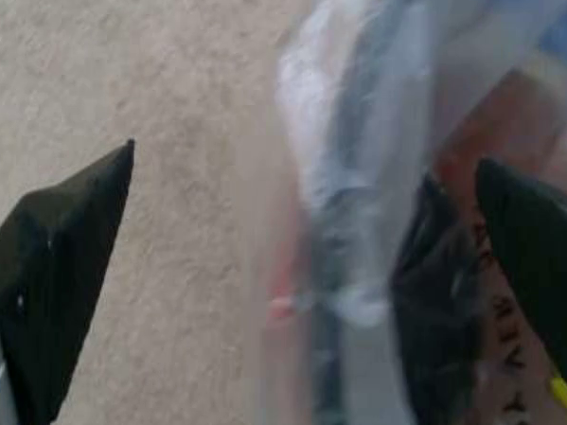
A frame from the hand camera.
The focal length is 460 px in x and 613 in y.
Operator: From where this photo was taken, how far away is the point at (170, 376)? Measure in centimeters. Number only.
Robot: 35.0
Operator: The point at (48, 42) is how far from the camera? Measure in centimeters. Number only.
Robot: 35.8
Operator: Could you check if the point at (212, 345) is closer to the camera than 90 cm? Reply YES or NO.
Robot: YES
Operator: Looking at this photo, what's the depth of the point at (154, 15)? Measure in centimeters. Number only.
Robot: 37.7
